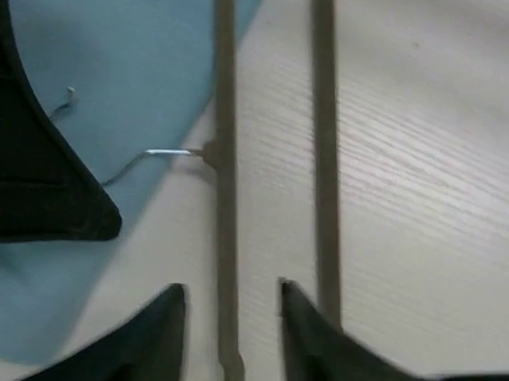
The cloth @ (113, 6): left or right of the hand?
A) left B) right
A
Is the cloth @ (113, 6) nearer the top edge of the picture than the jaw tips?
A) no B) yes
B
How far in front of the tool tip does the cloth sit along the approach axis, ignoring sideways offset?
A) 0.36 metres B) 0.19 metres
B
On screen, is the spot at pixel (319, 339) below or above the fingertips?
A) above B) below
B
